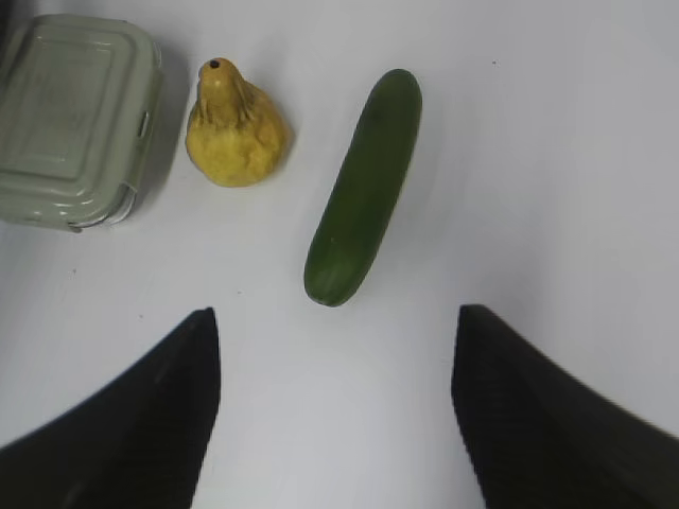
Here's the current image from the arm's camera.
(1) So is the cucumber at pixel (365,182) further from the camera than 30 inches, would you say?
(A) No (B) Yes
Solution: (A)
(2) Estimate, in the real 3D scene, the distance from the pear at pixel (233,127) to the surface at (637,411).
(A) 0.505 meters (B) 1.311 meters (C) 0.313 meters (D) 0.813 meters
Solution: (C)
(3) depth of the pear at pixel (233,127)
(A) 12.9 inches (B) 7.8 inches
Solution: (A)
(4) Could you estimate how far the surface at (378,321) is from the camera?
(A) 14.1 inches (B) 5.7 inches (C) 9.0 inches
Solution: (A)
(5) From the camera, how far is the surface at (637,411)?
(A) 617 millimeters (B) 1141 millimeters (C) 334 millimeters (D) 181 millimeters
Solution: (C)
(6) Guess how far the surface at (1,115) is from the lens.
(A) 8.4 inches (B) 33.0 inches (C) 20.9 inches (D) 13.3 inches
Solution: (D)
